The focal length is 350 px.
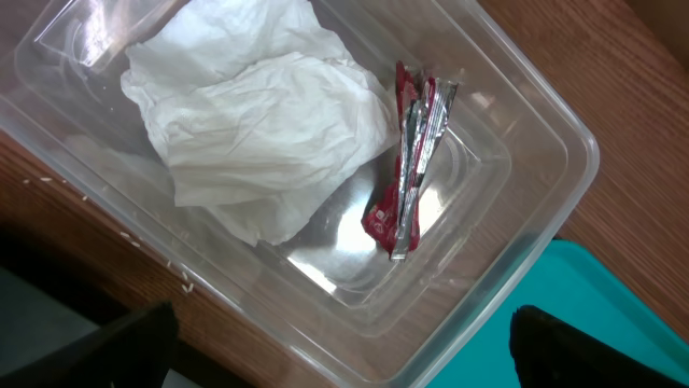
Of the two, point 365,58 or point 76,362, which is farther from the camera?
point 365,58

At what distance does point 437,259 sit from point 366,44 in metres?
0.177

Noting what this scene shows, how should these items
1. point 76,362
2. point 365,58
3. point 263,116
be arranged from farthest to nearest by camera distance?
point 365,58
point 263,116
point 76,362

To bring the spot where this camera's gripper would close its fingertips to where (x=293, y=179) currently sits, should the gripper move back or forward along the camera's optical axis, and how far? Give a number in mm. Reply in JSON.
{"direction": "forward", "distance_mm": 129}

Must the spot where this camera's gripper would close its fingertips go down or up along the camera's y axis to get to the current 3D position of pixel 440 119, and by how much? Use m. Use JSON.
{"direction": "up", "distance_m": 0.076}

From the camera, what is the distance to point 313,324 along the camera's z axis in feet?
0.896

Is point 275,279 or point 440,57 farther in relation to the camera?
point 275,279

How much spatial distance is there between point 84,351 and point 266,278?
200mm

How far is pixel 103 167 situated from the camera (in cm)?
23.4

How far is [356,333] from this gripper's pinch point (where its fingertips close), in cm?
20.0

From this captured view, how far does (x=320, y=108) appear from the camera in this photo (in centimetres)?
22.7

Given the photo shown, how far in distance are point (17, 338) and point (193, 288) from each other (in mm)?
122

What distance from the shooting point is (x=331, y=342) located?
277 mm

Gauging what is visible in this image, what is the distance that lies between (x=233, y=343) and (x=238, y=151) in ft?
0.493

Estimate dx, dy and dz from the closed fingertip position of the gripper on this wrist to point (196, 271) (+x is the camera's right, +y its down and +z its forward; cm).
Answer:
(-7.2, 0.3, 7.4)

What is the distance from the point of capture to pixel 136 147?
0.799ft

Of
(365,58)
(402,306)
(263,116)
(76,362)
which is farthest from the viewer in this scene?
(402,306)

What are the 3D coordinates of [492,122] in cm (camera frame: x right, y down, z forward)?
(10.9, -5.4, 25.9)

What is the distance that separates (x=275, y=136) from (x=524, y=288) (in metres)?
0.244

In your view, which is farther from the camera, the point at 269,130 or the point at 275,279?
the point at 275,279

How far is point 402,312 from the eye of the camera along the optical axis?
284mm

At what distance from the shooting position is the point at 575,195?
18.5cm

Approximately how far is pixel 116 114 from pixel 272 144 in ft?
0.382

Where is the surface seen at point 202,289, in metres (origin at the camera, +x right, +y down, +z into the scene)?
(-0.107, 0.070, 0.261)

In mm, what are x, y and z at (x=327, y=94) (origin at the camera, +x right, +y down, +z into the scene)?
(-12, -66, 227)

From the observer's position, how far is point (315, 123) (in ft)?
0.745

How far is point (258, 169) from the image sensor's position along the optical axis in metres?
0.217
